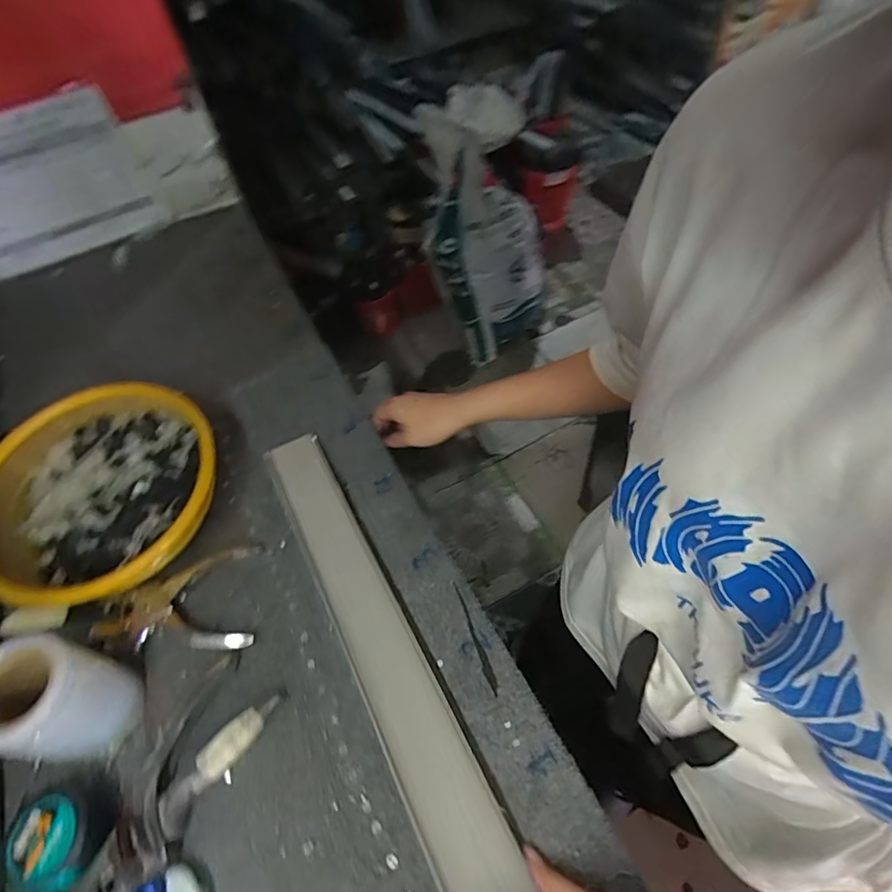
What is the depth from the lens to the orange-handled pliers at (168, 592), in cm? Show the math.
Edge pixels: (88, 630), (253, 638)
Physical size across the line of sight ≈ 16.2 cm
Apparent size = √((253 - 88)² + (638 - 630)²) = 165 px
Focal length ≈ 510 px
Depth = focal length × physical size / apparent size = 510 × 16.2 / 165 = 50.1 cm
